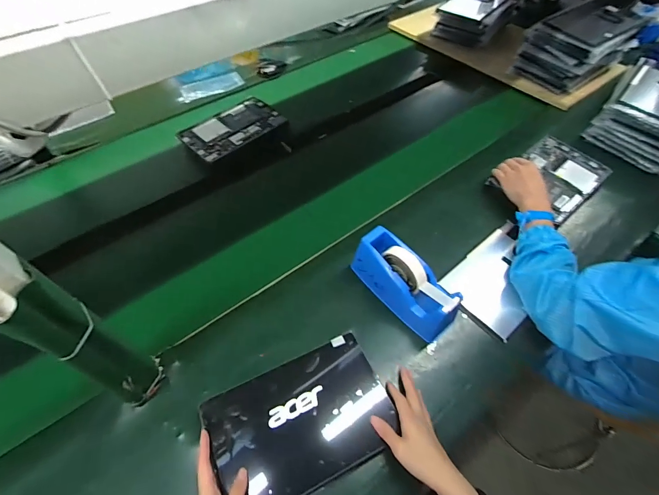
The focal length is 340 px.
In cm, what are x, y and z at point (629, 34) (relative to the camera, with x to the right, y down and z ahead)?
(86.9, -61.8, 99.9)

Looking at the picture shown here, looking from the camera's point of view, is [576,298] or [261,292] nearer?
[576,298]

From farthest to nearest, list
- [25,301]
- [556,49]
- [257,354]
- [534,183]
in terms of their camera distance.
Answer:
[556,49], [534,183], [257,354], [25,301]

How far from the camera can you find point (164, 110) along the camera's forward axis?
103.9 cm

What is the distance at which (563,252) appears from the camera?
0.601 metres

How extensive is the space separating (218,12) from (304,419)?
49.8 cm

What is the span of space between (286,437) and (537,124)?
979 mm

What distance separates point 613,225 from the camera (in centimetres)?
82.3

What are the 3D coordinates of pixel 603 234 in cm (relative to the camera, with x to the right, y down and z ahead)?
(67.2, -3.3, 84.5)

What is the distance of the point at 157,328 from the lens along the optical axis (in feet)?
1.956

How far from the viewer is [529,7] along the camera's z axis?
141.9 centimetres

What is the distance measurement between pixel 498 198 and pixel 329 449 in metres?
0.608

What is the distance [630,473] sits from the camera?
39.39 inches

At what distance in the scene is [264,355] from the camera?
57.8cm

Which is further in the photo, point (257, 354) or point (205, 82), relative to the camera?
point (205, 82)

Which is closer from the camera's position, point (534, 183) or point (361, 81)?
point (534, 183)

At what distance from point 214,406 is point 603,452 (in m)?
1.118

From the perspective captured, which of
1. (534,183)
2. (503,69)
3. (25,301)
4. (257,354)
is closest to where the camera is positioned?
(25,301)

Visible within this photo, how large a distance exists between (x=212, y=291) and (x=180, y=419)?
214 mm

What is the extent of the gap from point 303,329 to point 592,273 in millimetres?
475

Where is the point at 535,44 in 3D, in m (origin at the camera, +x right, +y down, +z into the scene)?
(0.621, -0.613, 1.039)

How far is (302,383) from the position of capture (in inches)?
20.54

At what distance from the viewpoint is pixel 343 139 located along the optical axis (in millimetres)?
1243
